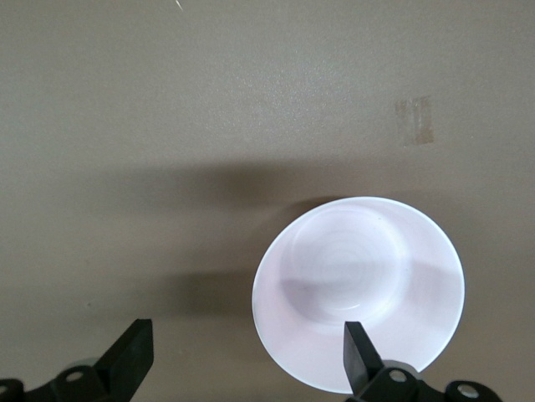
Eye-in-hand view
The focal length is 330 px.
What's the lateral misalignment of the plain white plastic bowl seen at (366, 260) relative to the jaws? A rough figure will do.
8 cm right
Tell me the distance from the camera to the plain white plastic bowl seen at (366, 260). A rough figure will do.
approximately 22 cm
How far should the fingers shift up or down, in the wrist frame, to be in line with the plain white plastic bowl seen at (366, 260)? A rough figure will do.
2 cm up
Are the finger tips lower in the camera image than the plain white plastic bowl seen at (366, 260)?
yes
